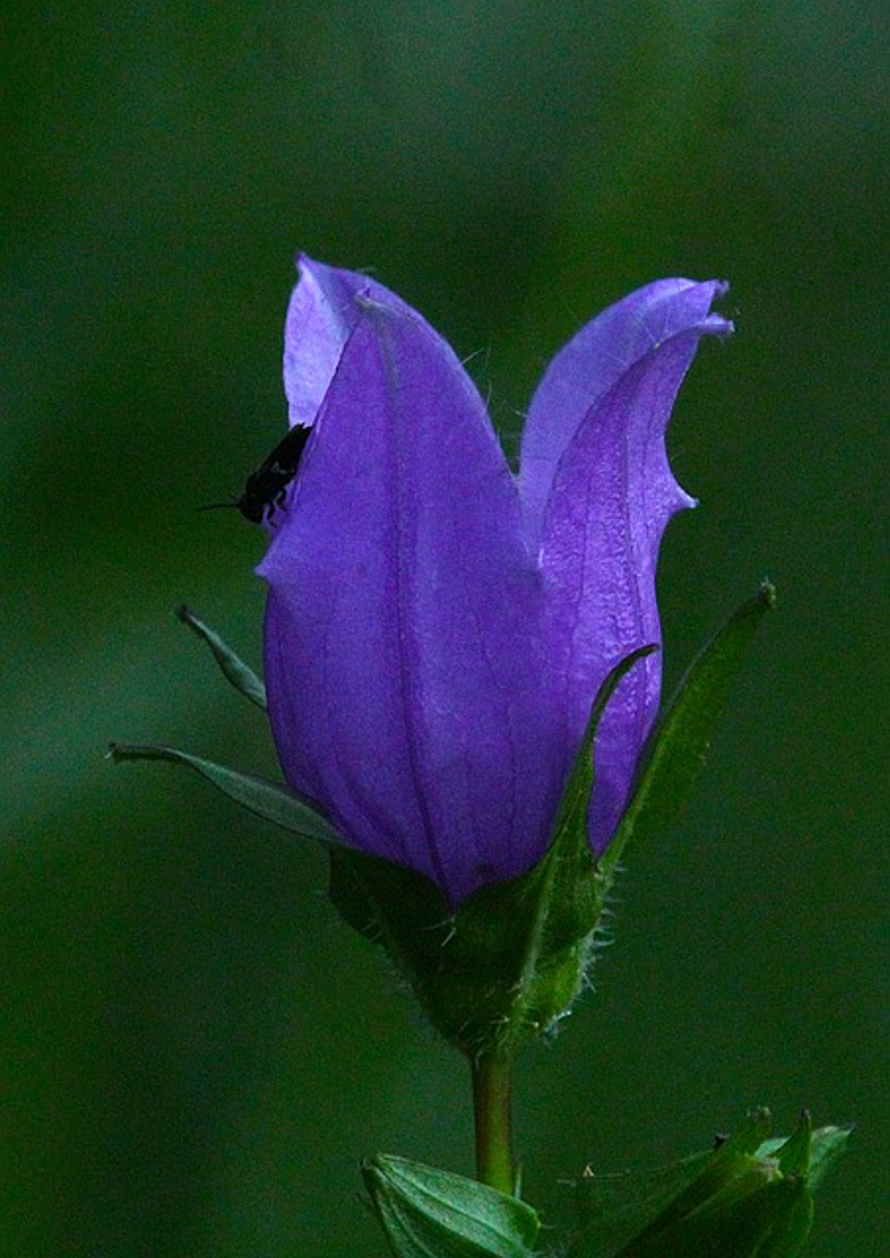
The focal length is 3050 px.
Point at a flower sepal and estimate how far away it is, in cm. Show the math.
Pixel: (496, 926)
Opposite edges: (421, 997), (653, 647)
Size in the image = √((653 - 421)² + (997 - 647)²) = 420 px
True size ≈ 2.2 cm
Depth = focal length × true size / size in the image = 3050 × 2.2 / 420 = 16.0 cm
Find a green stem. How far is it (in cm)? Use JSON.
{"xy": [494, 1121], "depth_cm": 16.1}
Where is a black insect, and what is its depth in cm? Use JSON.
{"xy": [270, 478], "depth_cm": 16.5}
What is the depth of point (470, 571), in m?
0.153
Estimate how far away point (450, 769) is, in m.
0.156
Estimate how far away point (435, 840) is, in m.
0.157
